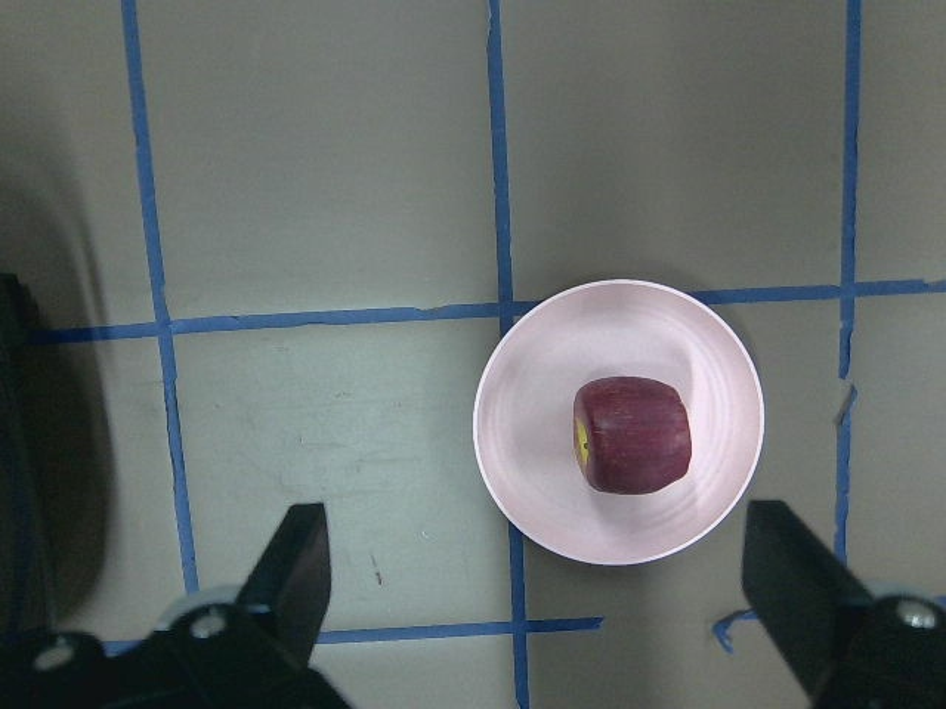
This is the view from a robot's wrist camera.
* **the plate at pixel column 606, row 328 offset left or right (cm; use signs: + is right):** +7
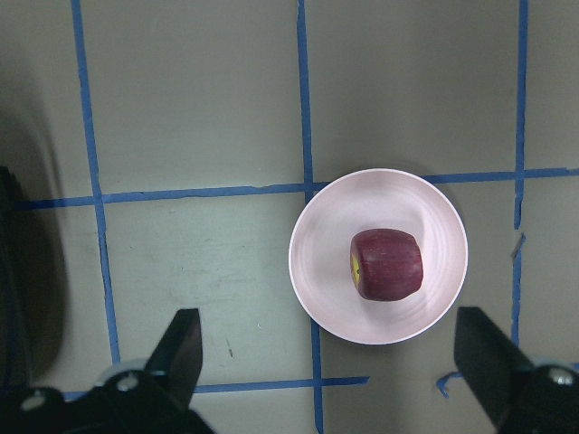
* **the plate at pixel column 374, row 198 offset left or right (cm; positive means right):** +7
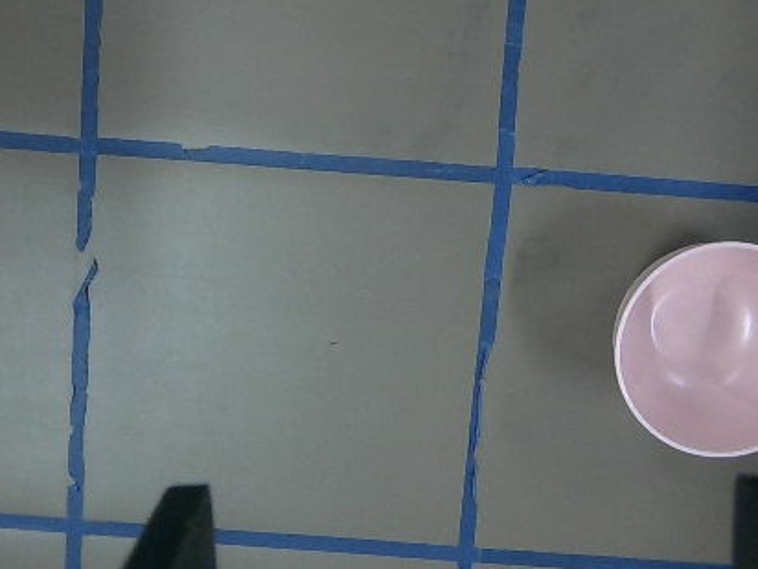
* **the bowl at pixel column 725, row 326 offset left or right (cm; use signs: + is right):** +18
